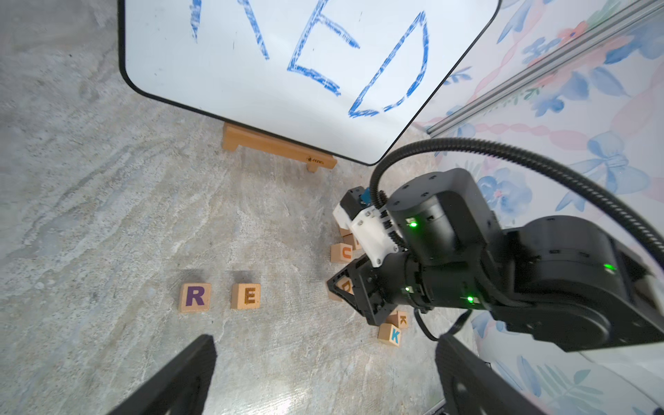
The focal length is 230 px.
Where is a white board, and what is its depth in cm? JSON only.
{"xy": [321, 72], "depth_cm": 31.7}
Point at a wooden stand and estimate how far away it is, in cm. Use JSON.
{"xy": [238, 136], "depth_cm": 32.5}
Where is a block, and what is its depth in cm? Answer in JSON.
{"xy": [194, 291], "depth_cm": 26.9}
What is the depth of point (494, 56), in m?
0.61
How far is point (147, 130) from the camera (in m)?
0.31
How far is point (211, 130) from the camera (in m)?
0.36
